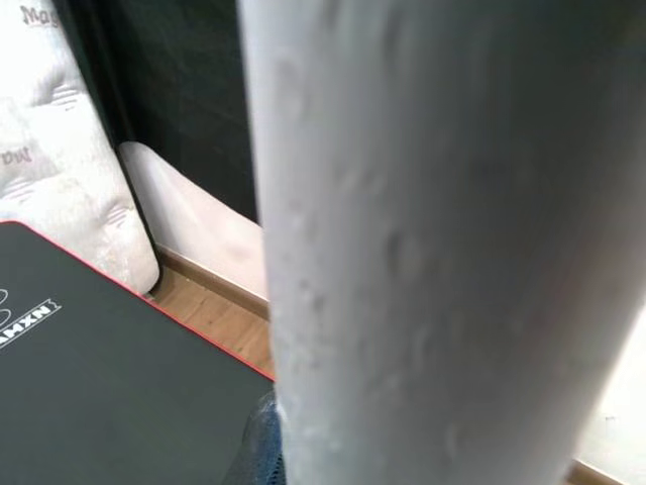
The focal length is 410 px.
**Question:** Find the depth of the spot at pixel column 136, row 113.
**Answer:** About 36.2 inches

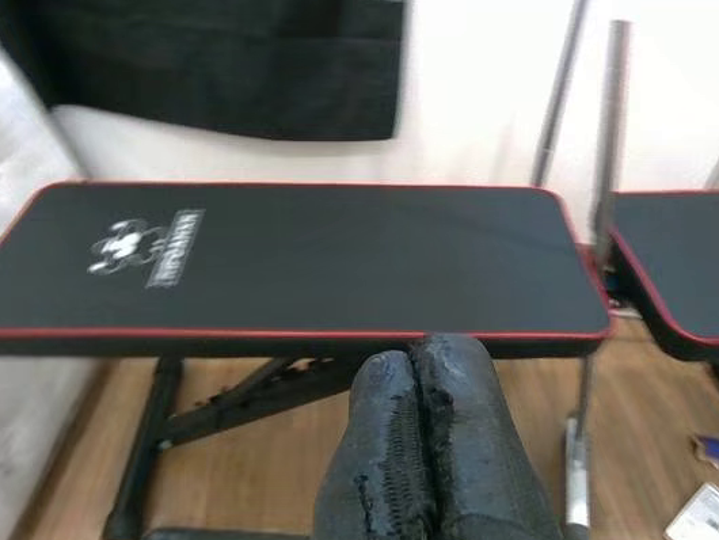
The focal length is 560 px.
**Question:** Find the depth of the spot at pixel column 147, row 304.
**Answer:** About 22.4 inches

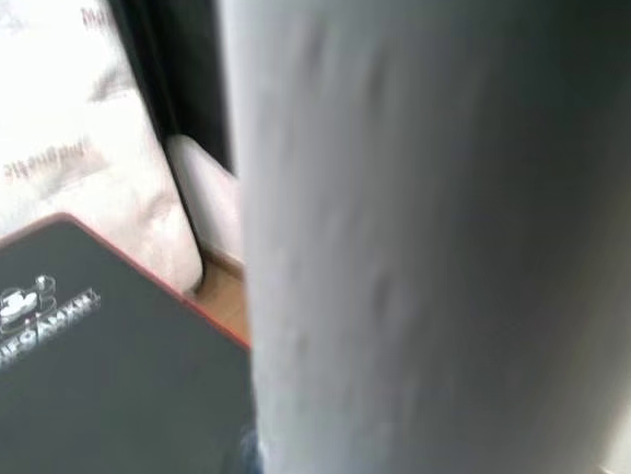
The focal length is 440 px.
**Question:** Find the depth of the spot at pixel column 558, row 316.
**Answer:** About 2.9 inches

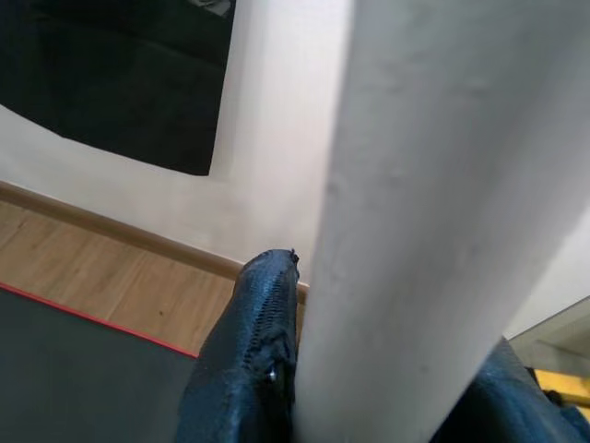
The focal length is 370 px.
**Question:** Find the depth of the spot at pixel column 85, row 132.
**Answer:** About 22.1 inches

